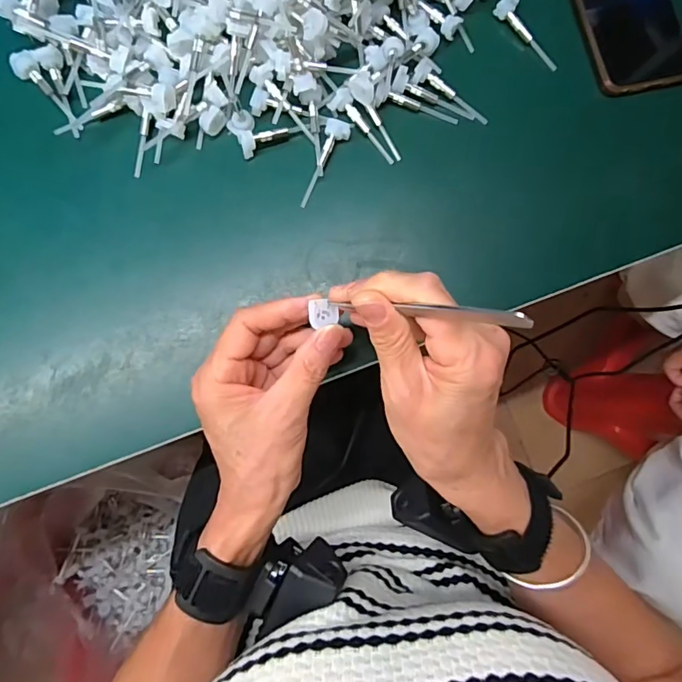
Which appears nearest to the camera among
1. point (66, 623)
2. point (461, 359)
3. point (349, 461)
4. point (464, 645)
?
point (461, 359)

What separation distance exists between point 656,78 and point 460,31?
0.152 metres

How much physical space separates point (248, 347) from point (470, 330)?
12.7cm

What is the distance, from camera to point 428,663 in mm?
246

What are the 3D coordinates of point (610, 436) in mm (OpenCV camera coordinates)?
(519, 179, 927)

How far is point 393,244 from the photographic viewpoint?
1.134 feet

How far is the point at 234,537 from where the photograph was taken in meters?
0.282

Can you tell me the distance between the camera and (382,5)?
34.4 centimetres

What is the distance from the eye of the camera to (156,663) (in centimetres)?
29.9

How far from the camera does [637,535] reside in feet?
1.919

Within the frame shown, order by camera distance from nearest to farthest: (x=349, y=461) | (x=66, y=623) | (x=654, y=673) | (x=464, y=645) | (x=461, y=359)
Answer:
(x=461, y=359) → (x=464, y=645) → (x=654, y=673) → (x=349, y=461) → (x=66, y=623)

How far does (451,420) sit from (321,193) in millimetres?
194

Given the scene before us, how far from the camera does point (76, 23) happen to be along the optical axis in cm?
34.3

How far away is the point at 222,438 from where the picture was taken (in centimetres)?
27.3

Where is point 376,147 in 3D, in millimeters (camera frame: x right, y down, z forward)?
(27, -143, 345)

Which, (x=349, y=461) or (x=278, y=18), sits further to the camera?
(x=349, y=461)

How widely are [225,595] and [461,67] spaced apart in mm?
390

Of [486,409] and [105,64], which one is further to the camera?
[105,64]

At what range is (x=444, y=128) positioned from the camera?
0.348 m

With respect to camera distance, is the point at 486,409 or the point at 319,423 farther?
the point at 319,423

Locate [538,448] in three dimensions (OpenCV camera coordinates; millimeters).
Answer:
(427, 226, 1046)

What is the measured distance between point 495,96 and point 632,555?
547mm

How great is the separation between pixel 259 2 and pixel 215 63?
0.165 feet
